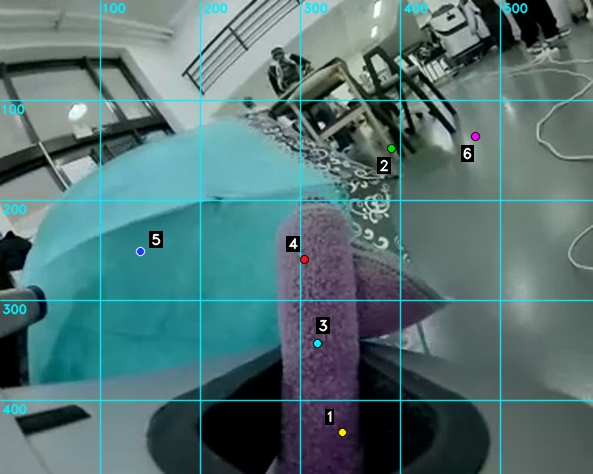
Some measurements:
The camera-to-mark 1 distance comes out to 3.1 inches.
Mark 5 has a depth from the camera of 7.9 inches.
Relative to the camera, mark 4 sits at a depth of 3.6 inches.
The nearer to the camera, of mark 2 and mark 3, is mark 3.
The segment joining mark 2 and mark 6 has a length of 19.7 inches.
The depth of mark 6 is 37.9 inches.
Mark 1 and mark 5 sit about 7.9 inches from each other.
